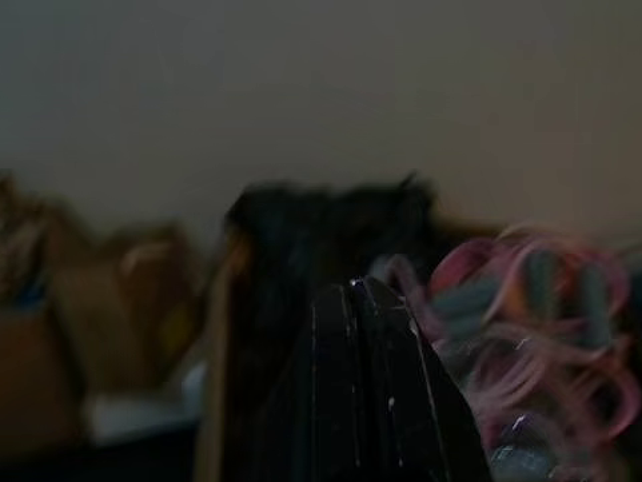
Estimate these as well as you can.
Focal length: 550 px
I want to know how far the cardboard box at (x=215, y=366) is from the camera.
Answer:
~67.3 cm
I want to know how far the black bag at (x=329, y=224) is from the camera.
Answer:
~74.6 cm
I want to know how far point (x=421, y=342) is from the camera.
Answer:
~8.0 cm
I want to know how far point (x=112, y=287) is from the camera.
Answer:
~80.9 cm
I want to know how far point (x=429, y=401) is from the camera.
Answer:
~7.1 cm
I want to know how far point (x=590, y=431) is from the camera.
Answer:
~58.9 cm
